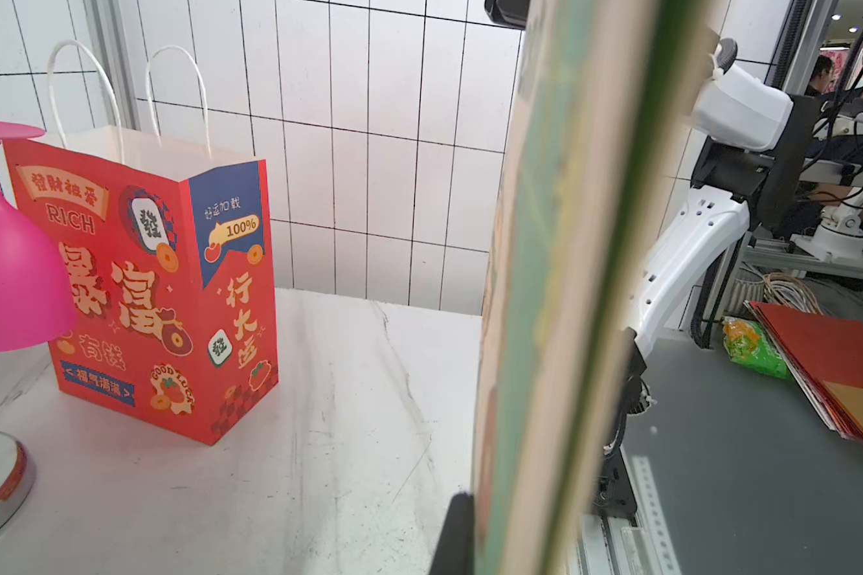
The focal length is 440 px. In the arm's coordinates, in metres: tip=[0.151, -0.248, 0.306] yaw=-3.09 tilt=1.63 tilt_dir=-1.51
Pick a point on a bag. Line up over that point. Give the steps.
Bag: at (151, 206)
Spot straight below the gripper: below the picture
Gap right in the picture ≈ -0.265 m
Gap up in the picture ≈ 0.292 m
Picture right, in the arm's axes = (cos(yaw), sin(yaw)) = (cos(-3.09), sin(-3.09)) = (-0.999, -0.052)
Picture up, in the arm's axes = (-sin(yaw), cos(yaw)) = (0.052, -0.999)
Move = gap right × picture right + gap up × picture up = -0.265 × (-0.999, -0.052) + 0.292 × (0.052, -0.999) = (0.280, -0.278) m
Goal = tip + move = (0.151, -0.248) + (0.280, -0.278) = (0.431, -0.526) m
Length of the move = √(0.280² + (-0.278)²) = 0.395 m
Lined up before the move (within 0.02 m)? 0.395 ≥ 0.02, so no
